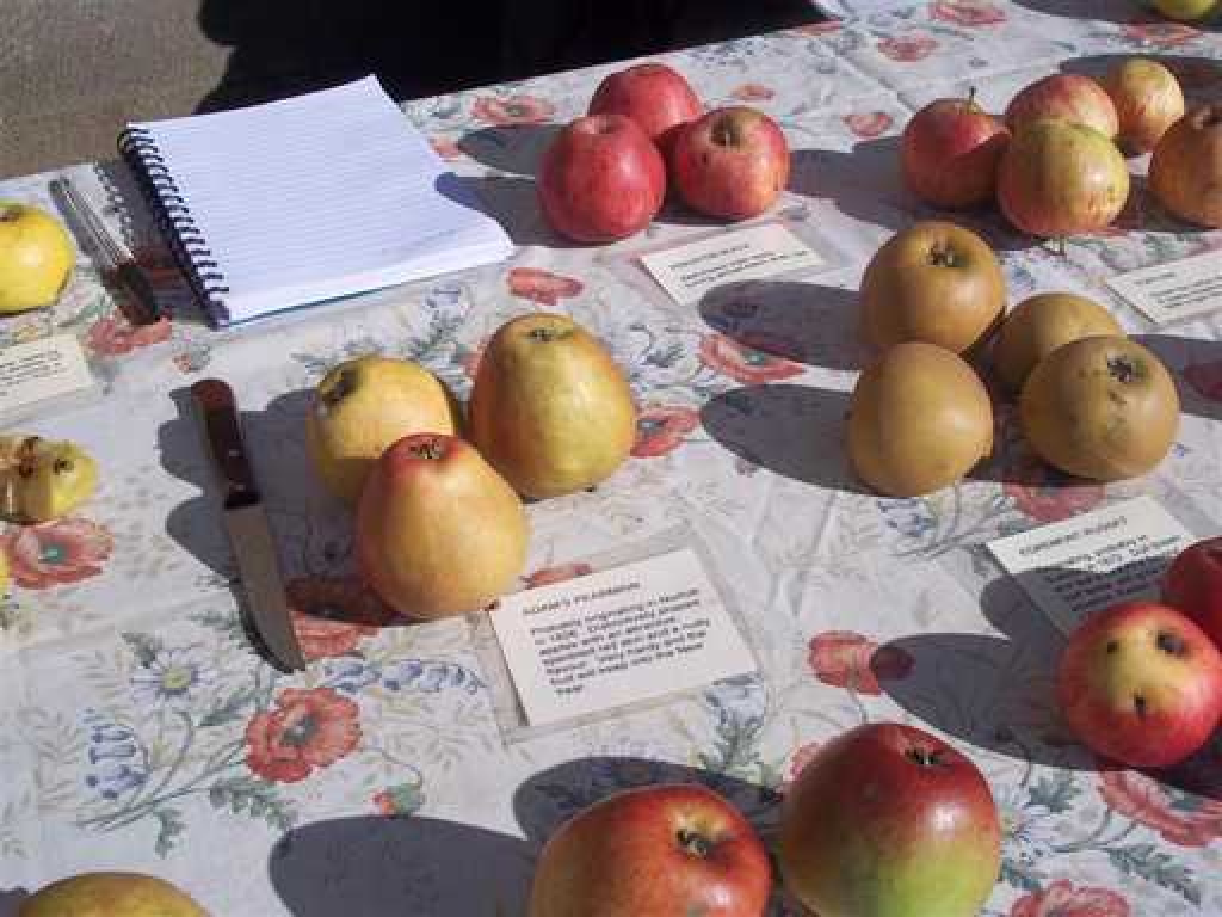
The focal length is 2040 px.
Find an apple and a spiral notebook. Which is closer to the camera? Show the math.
Apple: at (932, 287), depth ~ 92.3 cm
Spiral notebook: at (306, 201), depth ~ 107.3 cm
Comparison: 92.3 < 107.3
Closer: apple
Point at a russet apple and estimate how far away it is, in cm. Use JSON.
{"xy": [437, 528], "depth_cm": 80.2}
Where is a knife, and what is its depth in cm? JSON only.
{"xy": [247, 524], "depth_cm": 86.8}
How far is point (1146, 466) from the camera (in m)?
0.884
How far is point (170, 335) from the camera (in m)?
0.996
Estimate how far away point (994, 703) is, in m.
0.798
